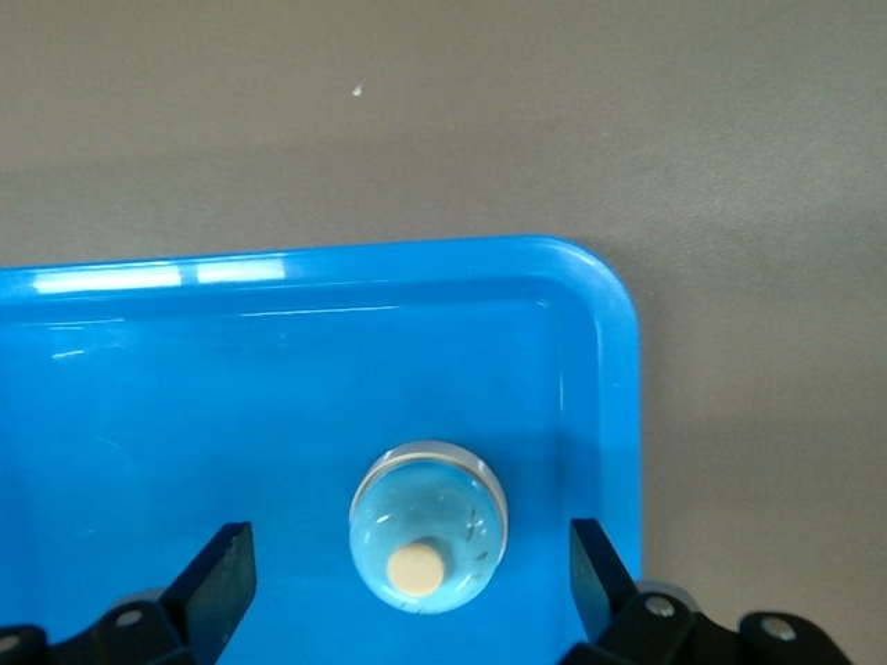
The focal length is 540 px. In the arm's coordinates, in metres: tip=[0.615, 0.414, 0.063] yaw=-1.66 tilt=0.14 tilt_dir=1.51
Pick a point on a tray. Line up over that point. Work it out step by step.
Tray: at (610, 360)
Going straight down, the gripper lands at: (427, 489)
Error right in the image ≈ 0.063 m
Error up in the image ≈ 0.048 m
Image right, in the arm's axes = (cos(yaw), sin(yaw)) = (cos(-1.66), sin(-1.66)) = (-0.089, -0.996)
Image up, in the arm's axes = (-sin(yaw), cos(yaw)) = (0.996, -0.089)
Move = error right * image right + error up * image up = 0.063 * (-0.089, -0.996) + 0.048 * (0.996, -0.089) = (0.042, -0.067) m
New position = tip + move = (0.615, 0.414) + (0.042, -0.067) = (0.657, 0.347) m
Distance to move = sqrt(0.042^2 + (-0.067)^2) = 0.079 m
Lined up before the move (within 0.02 m)? 0.079 >= 0.02, so no
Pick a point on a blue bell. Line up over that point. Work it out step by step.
Blue bell: at (427, 524)
Going straight down, the gripper lands at: (427, 489)
Error right in the image ≈ 0.001 m
Error up in the image ≈ -0.010 m
Image right, in the arm's axes = (cos(yaw), sin(yaw)) = (cos(-1.66), sin(-1.66)) = (-0.089, -0.996)
Image up, in the arm's axes = (-sin(yaw), cos(yaw)) = (0.996, -0.089)
Move = error right * image right + error up * image up = 0.001 * (-0.089, -0.996) + (-0.010) * (0.996, -0.089) = (-0.010, 0.000) m
New position = tip + move = (0.615, 0.414) + (-0.010, 0.000) = (0.605, 0.414) m
Distance to move = sqrt((-0.010)^2 + 0.000^2) = 0.010 m
Lined up before the move (within 0.02 m)? 0.010 < 0.02, so yes
